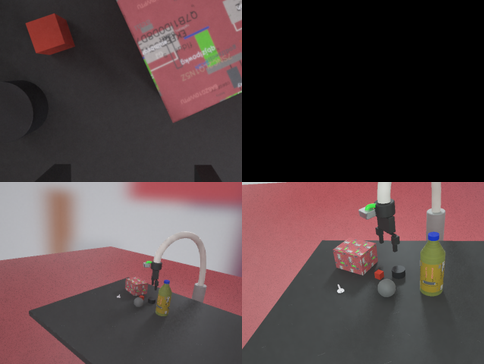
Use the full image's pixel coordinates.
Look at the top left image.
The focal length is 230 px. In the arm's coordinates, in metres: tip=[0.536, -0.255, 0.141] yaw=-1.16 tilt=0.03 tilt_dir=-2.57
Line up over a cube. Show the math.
Cube: at (50, 35)
Going straight down, the gripper lands at: (138, 143)
Error right in the picture ≈ -0.063 m
Error up in the picture ≈ 0.089 m
Picture right, in the arm's axes = (cos(yaw), sin(yaw)) = (cos(-1.16), sin(-1.16)) = (0.399, -0.917)
Picture up, in the arm's axes = (-sin(yaw), cos(yaw)) = (0.917, 0.399)
Move = error right × picture right + error up × picture up = -0.063 × (0.399, -0.917) + 0.089 × (0.917, 0.399) = (0.056, 0.093) m
Goal = tip + move = (0.536, -0.255) + (0.056, 0.093) = (0.592, -0.162) m
Distance to move = √(0.056² + 0.093²) = 0.109 m
Lined up before moving (within 0.02 m)? 0.109 ≥ 0.02, so no
